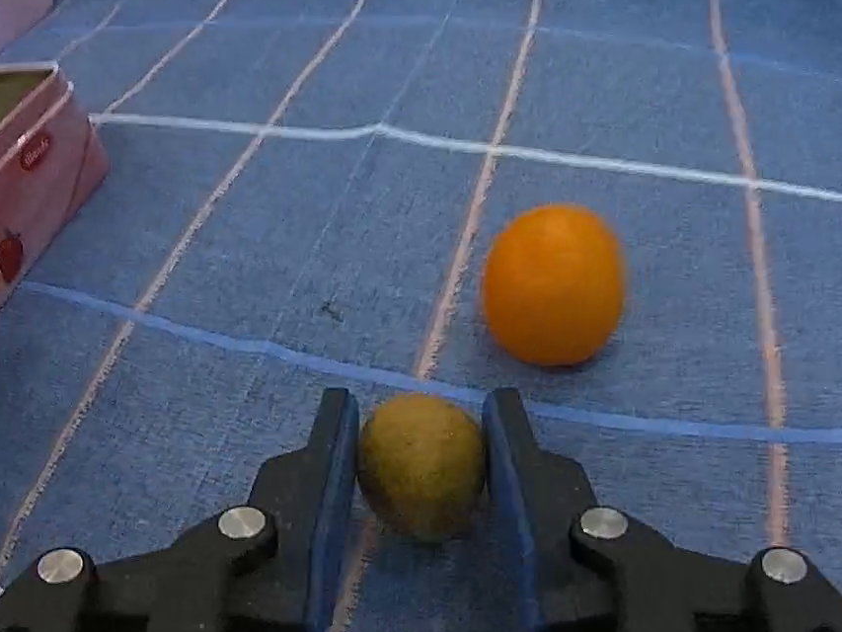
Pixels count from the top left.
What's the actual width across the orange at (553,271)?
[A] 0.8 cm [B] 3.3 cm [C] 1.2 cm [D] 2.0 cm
B
